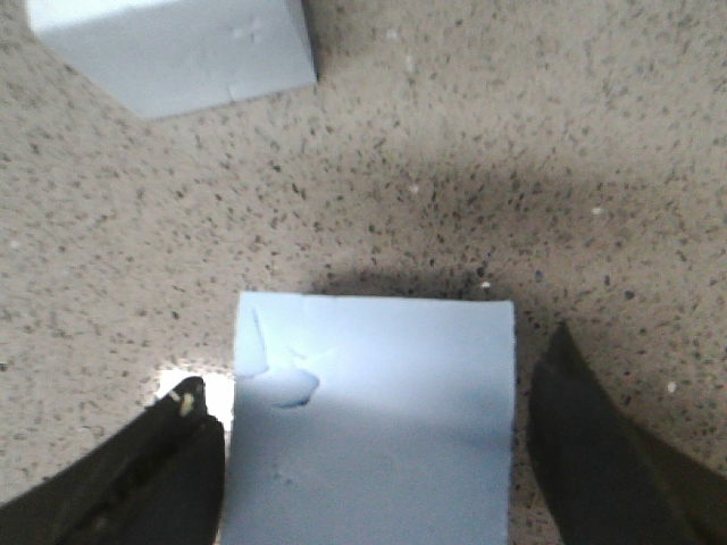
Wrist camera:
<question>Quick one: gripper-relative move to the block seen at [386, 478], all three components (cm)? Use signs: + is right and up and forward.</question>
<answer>[0.2, -0.8, -1.0]</answer>
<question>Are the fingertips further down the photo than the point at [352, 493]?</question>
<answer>no</answer>
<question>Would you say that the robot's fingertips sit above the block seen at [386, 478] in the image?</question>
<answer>yes</answer>
